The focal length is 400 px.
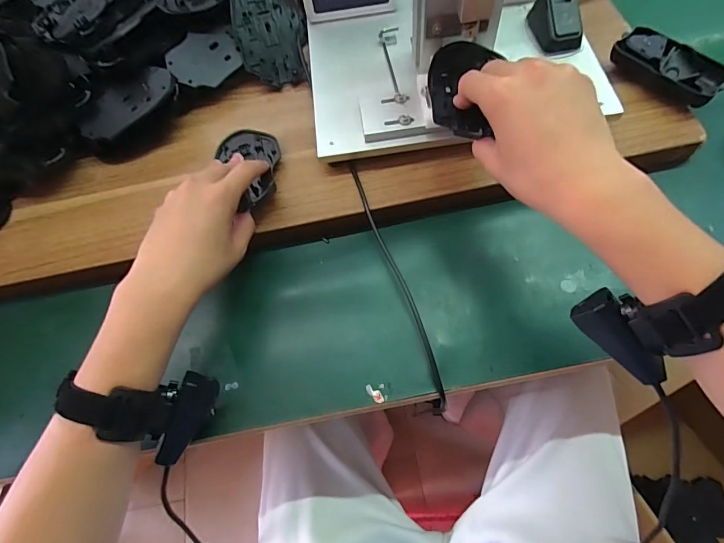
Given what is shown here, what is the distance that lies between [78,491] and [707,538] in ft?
3.932

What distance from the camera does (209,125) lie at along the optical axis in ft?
1.539

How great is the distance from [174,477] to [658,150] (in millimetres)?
1143

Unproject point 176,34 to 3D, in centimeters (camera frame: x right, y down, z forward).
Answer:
(-21.2, -27.1, 46.7)

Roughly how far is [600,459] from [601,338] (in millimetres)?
226

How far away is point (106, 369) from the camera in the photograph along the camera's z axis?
0.279 metres

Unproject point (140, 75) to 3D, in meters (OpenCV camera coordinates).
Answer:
(-0.245, -0.216, 0.451)

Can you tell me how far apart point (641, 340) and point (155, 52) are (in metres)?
0.551

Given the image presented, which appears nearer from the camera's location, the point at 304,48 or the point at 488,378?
the point at 488,378

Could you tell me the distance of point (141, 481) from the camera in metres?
0.924

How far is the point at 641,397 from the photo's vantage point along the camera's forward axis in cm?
64.9

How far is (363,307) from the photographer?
382 mm

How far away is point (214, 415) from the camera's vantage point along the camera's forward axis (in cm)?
34.8

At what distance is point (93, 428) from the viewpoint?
0.269 metres

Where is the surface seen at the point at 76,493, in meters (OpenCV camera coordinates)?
(-0.188, 0.146, 0.259)

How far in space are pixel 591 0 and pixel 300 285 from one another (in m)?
0.493

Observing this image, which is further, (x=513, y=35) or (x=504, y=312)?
(x=513, y=35)

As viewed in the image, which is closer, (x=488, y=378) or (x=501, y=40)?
(x=488, y=378)

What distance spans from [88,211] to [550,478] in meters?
0.566

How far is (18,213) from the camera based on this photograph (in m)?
0.436

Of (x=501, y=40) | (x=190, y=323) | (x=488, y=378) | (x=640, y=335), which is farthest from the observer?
(x=501, y=40)

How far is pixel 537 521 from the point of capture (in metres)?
0.392

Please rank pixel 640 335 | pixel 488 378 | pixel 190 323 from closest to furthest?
pixel 640 335
pixel 488 378
pixel 190 323
